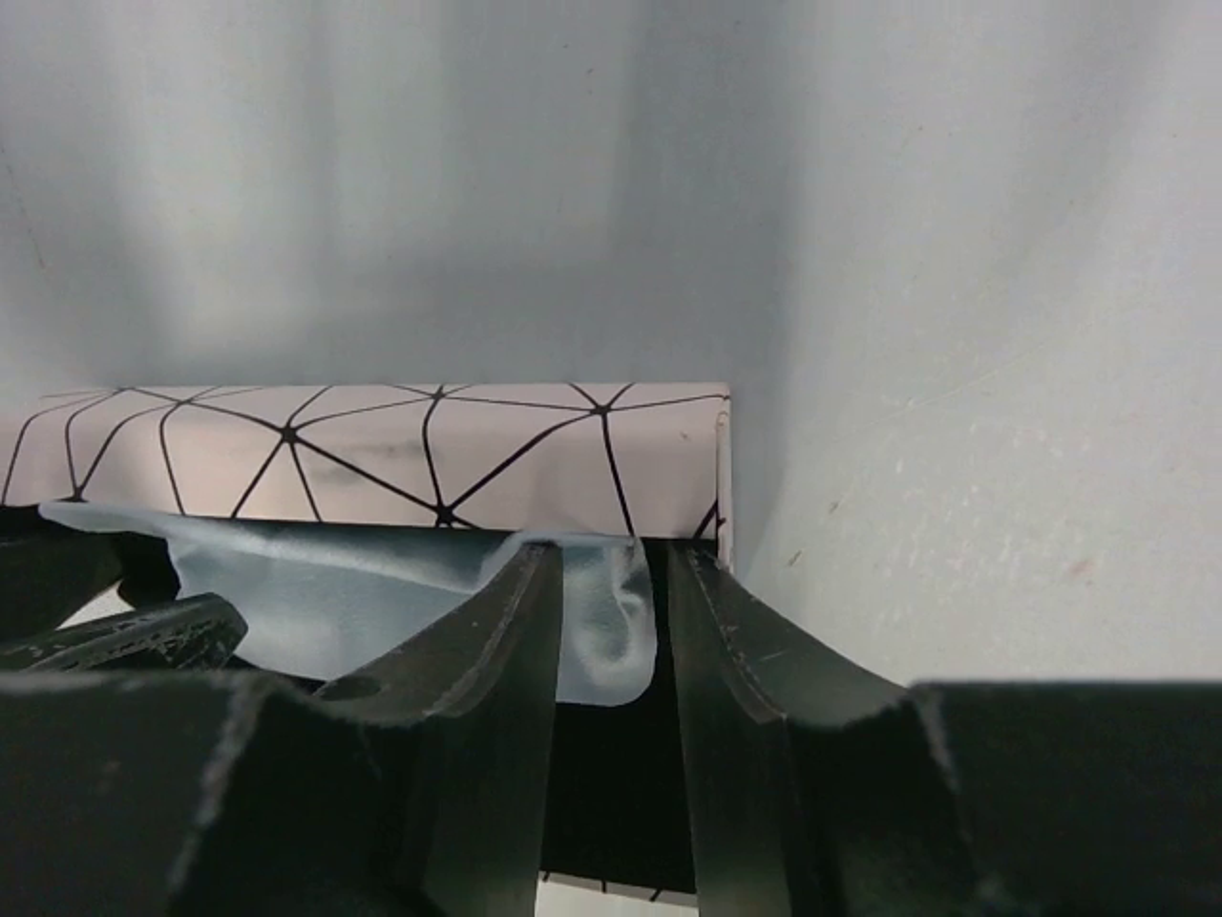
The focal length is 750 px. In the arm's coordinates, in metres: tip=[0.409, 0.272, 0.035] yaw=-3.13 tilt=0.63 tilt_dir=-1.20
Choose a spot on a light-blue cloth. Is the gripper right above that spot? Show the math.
Light-blue cloth: at (329, 597)
Going straight down, the gripper lands at: (613, 548)
Offset right in the image: about -0.071 m
Offset up in the image: about -0.022 m
Image right, in the arm's axes = (cos(yaw), sin(yaw)) = (cos(-3.13), sin(-3.13)) = (-1.000, -0.012)
Image up, in the arm's axes = (-sin(yaw), cos(yaw)) = (0.012, -1.000)
Move = offset right * image right + offset up * image up = -0.071 * (-1.000, -0.012) + (-0.022) * (0.012, -1.000) = (0.071, 0.023) m
New position = tip + move = (0.409, 0.272) + (0.071, 0.023) = (0.480, 0.295) m
Distance to move = sqrt(0.071^2 + 0.023^2) = 0.075 m
Lined up (within 0.02 m)? 0.075 >= 0.02, so no
